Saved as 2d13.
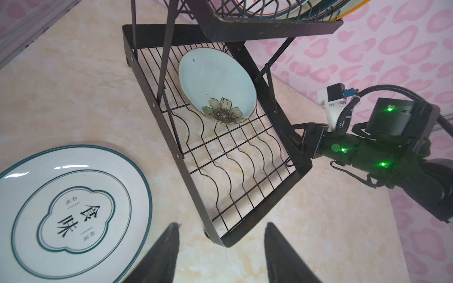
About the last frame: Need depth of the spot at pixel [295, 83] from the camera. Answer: About 59.2 centimetres
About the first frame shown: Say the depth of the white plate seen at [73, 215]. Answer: About 22.8 centimetres
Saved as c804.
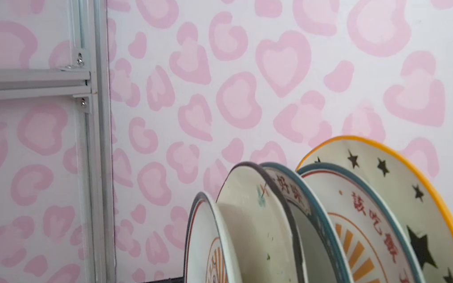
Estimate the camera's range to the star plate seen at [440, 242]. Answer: About 14.3 centimetres
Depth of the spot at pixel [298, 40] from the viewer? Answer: About 37.1 centimetres
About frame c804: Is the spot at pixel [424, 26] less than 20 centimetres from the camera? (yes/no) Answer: No
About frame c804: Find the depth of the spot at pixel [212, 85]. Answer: About 43.5 centimetres
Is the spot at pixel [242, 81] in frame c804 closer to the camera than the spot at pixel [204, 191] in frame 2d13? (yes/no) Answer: No
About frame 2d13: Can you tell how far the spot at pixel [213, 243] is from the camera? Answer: About 29.7 centimetres
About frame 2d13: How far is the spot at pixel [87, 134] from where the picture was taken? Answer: About 27.1 centimetres
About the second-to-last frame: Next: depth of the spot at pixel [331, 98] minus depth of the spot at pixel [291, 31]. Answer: About 13.7 centimetres
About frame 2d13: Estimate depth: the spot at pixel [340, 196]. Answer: About 48.9 centimetres
